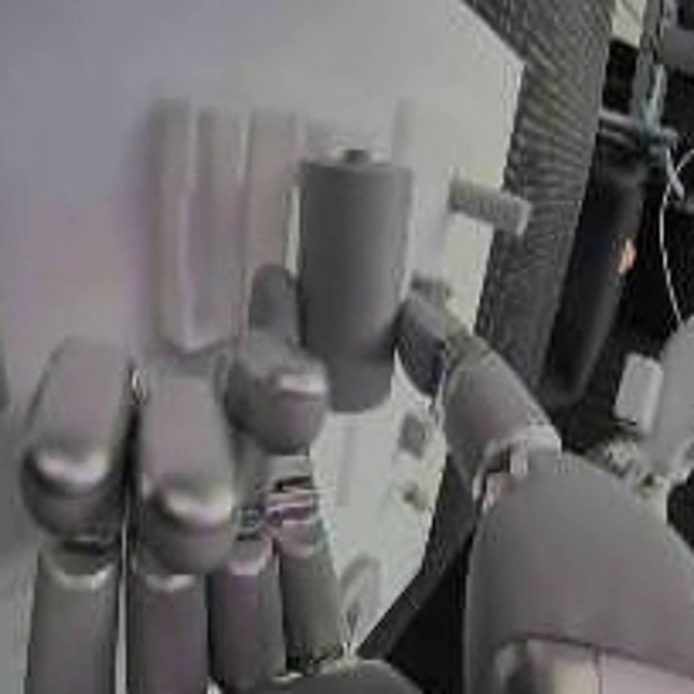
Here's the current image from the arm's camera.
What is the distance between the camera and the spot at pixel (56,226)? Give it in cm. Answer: roughly 9.4cm
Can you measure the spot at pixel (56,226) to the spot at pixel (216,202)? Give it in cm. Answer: roughly 4.7cm
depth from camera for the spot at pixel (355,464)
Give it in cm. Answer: roughly 24.7cm
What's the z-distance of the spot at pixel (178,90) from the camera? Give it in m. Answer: roughly 0.110m
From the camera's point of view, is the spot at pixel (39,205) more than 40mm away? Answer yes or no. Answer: yes
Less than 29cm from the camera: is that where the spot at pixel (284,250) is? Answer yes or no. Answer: yes
